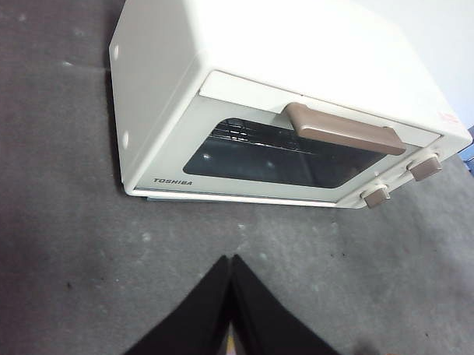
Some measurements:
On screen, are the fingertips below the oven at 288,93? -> yes
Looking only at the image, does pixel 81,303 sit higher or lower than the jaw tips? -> lower
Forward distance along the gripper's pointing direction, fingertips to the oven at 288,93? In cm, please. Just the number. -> 16.5
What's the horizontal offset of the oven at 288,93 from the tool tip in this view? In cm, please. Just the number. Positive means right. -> 4.2
